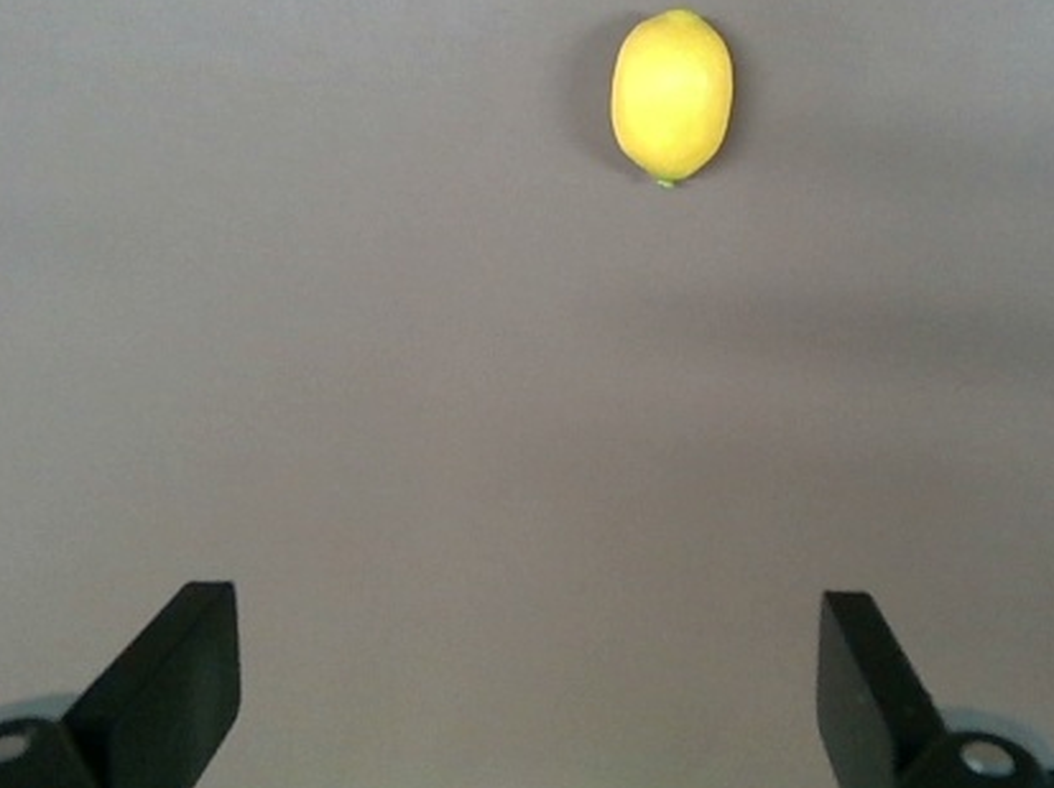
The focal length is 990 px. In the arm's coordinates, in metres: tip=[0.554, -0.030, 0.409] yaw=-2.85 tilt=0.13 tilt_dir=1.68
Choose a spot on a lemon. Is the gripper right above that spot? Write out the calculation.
Lemon: at (672, 75)
Going straight down, the gripper lands at: (591, 219)
Offset right in the picture ≈ 0.042 m
Offset up in the picture ≈ 0.082 m
Picture right, in the arm's axes = (cos(yaw), sin(yaw)) = (cos(-2.85), sin(-2.85)) = (-0.958, -0.287)
Picture up, in the arm's axes = (-sin(yaw), cos(yaw)) = (0.287, -0.958)
Move = offset right · picture right + offset up · picture up = 0.042 · (-0.958, -0.287) + 0.082 · (0.287, -0.958) = (-0.017, -0.091) m
Target = tip + move = (0.554, -0.030) + (-0.017, -0.091) = (0.537, -0.121) m
Length of the move = √((-0.017)² + (-0.091)²) = 0.093 m
Lined up (within 0.02 m)? 0.093 ≥ 0.02, so no
